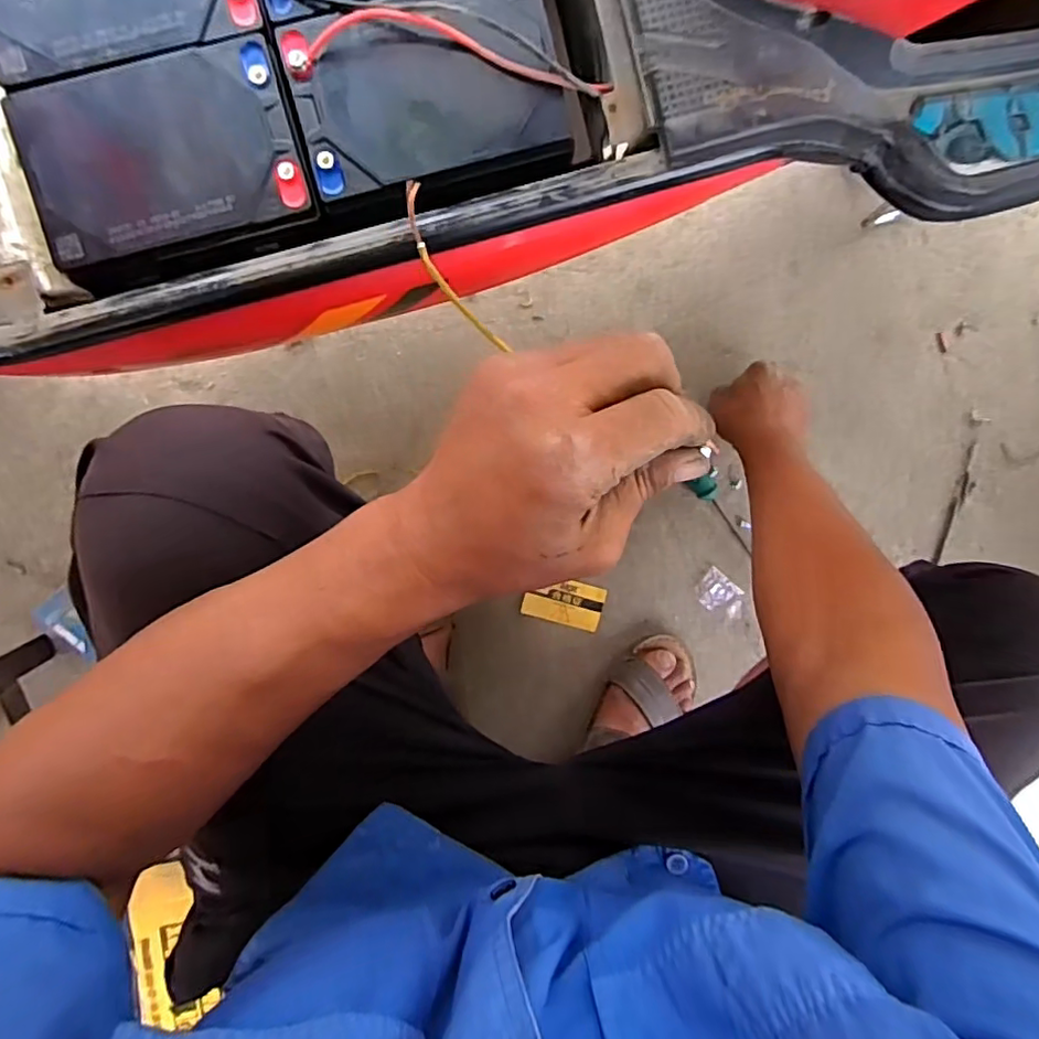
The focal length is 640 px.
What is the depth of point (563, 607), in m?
0.716
